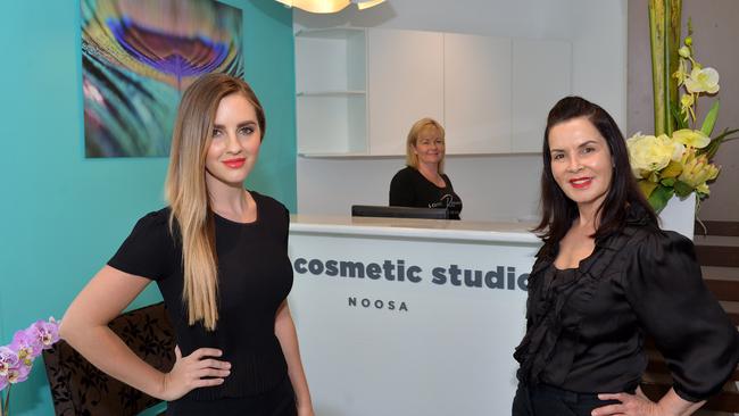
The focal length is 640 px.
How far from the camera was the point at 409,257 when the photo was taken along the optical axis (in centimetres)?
228

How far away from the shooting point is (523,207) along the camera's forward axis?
4.83 meters

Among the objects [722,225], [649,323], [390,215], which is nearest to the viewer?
[649,323]

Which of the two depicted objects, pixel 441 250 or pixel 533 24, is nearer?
pixel 441 250

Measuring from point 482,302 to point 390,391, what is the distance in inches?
20.6

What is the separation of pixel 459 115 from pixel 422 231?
2346mm

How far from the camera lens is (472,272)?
85.8 inches

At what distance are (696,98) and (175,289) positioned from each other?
1664 mm

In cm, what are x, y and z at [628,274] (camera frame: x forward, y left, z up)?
(128, -52, -13)

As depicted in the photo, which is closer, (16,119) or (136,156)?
(16,119)

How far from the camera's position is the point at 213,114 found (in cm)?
129

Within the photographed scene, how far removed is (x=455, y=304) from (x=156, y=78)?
1.80 metres

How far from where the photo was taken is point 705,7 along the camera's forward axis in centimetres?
366

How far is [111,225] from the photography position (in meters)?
2.76

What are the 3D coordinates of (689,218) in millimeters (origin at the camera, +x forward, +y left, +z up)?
(2016, -1004, -34)

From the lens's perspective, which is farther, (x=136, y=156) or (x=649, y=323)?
(x=136, y=156)

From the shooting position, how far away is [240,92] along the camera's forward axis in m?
1.35

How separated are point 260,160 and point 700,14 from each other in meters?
2.71

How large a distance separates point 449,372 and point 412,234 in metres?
0.51

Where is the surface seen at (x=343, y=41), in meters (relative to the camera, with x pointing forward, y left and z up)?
(4.30, 0.17, 1.12)

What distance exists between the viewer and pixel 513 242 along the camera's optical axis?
2072 millimetres

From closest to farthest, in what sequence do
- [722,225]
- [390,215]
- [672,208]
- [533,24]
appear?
1. [672,208]
2. [390,215]
3. [722,225]
4. [533,24]

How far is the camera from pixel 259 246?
1395 mm
